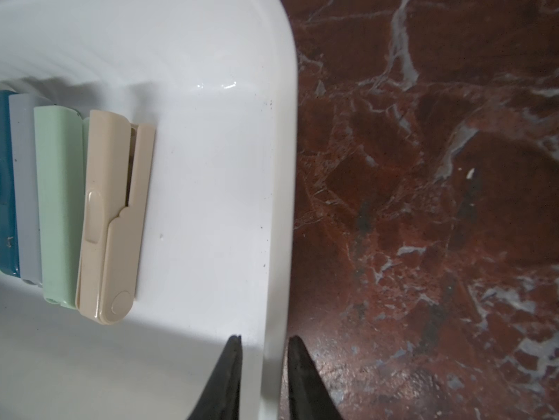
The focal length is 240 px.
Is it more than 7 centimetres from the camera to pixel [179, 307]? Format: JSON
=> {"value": true}
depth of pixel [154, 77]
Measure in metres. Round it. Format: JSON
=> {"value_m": 0.16}
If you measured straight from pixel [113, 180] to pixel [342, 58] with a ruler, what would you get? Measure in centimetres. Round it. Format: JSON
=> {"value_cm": 16}
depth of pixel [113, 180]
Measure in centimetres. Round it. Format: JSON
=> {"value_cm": 15}
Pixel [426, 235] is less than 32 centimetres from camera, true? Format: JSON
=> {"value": true}
